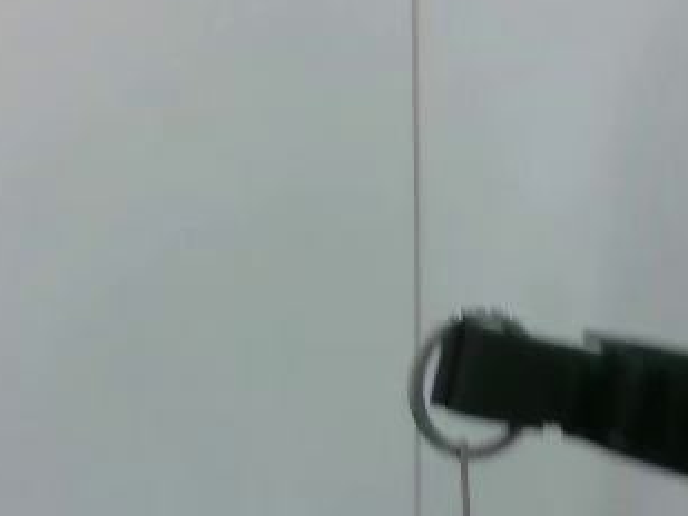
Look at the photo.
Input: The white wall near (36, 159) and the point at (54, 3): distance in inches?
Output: 2.5 inches
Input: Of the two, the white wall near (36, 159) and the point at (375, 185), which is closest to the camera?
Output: The white wall near (36, 159)
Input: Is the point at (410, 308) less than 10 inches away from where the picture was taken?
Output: No
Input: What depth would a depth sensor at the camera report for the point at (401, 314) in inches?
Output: 27.3 inches
